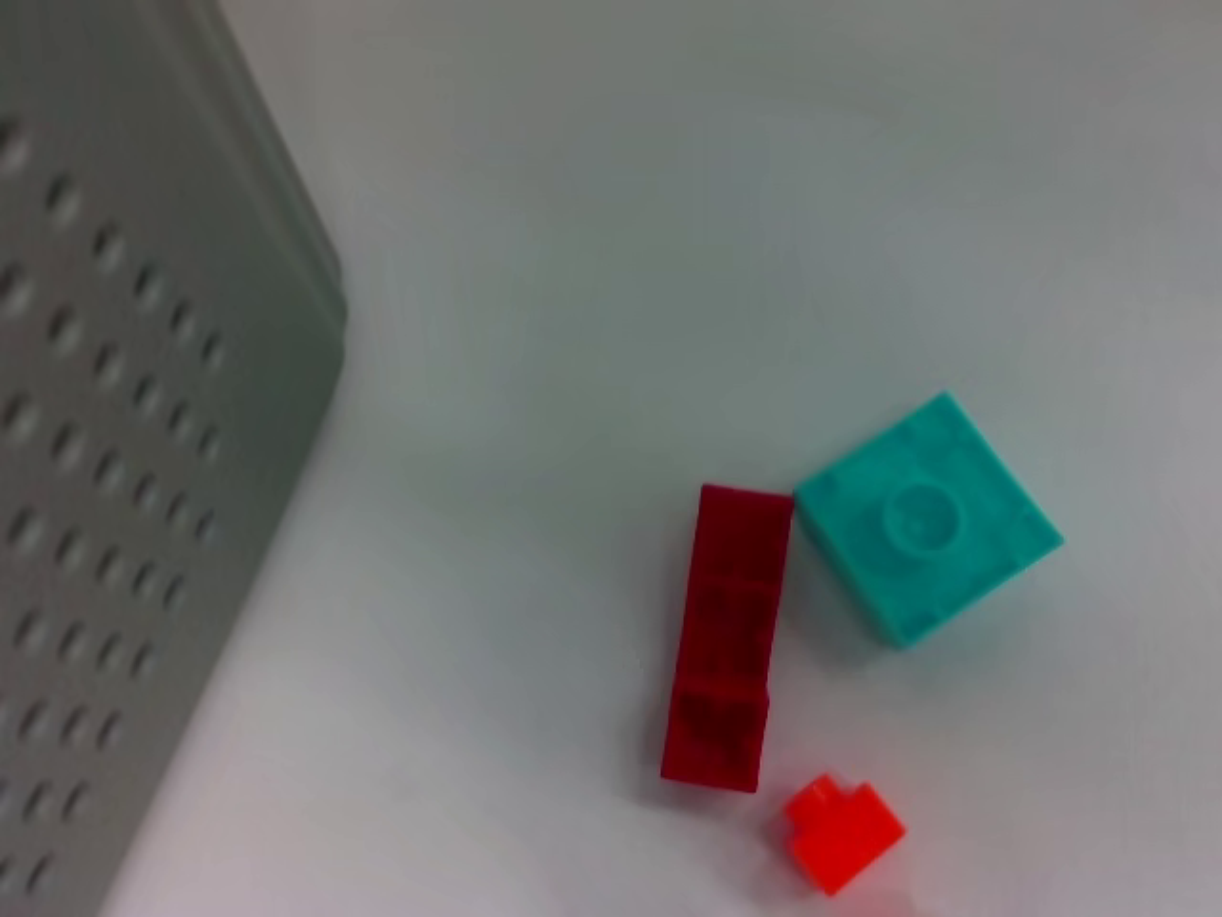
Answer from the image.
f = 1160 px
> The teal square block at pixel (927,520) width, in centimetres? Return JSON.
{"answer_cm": 3.4}
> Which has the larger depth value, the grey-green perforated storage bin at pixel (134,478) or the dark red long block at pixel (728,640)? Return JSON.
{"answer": "dark red long block"}
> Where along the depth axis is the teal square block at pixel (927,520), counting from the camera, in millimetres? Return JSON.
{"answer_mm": 195}
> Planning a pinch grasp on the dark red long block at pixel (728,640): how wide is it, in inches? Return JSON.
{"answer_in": 0.6}
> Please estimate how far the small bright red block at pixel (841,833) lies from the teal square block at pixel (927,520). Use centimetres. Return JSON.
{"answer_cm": 5.3}
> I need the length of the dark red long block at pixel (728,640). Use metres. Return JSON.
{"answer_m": 0.048}
